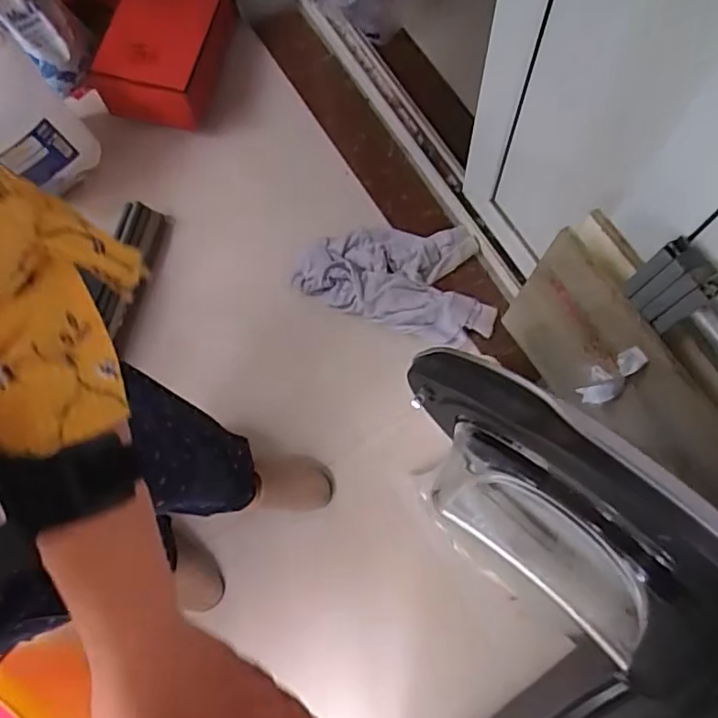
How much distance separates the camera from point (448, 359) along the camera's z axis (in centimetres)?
58.9

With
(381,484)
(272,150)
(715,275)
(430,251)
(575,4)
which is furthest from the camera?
(272,150)

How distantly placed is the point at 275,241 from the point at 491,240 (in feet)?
2.02

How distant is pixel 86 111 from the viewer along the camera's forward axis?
4.591ft

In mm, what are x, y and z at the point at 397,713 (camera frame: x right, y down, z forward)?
(73, 666, 1122)

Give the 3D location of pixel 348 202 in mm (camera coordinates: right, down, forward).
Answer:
(-23, -379, 1424)

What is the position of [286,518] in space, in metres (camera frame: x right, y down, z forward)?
(-0.137, 0.304, 1.146)

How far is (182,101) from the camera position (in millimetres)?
1327

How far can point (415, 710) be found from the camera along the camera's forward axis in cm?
111.5

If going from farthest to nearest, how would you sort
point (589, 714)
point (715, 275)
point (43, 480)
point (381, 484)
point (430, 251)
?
point (430, 251) > point (381, 484) > point (589, 714) > point (715, 275) > point (43, 480)

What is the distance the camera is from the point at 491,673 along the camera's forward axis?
3.553ft

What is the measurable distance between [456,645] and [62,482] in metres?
1.00

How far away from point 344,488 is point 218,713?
0.84 metres

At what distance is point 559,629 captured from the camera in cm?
104.4

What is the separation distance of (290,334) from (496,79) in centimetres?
68.4

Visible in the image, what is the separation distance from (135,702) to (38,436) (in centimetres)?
14.8

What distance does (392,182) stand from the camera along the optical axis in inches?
57.14

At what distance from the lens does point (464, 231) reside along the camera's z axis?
1.25 m

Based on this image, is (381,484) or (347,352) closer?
(381,484)

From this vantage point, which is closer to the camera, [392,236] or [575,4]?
[575,4]

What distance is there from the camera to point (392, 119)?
1.40 m

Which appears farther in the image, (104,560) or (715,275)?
(715,275)

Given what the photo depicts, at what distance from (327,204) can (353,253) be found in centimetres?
25.9
